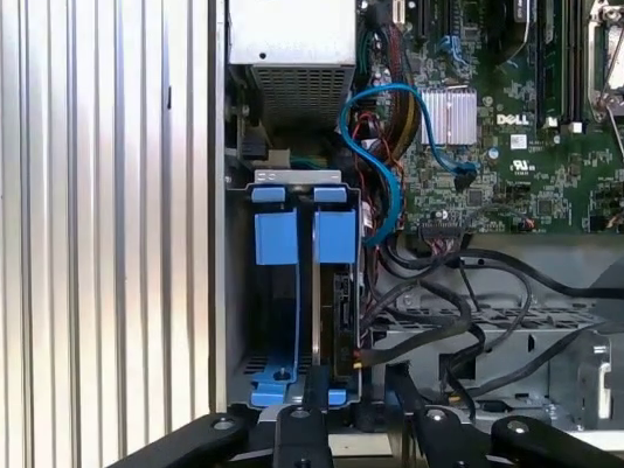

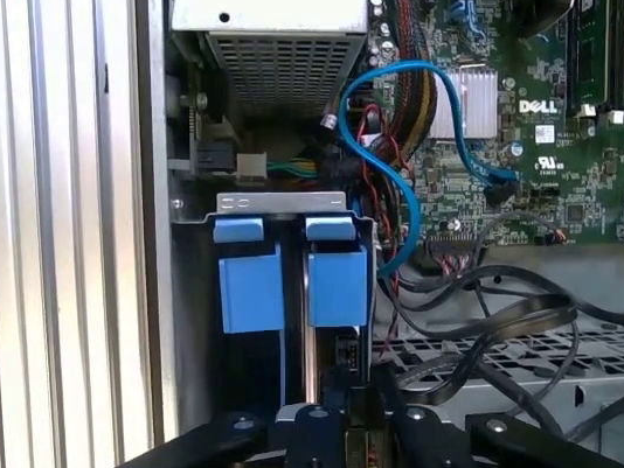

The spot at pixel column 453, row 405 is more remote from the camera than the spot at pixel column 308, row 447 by 5.2 in.
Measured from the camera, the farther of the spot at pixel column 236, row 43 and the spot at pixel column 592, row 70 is the spot at pixel column 592, row 70.
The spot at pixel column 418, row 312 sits 12.4 in from the camera.
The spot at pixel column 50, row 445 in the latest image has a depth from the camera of 12.0 in.
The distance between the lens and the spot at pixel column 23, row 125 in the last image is 11.7 in.
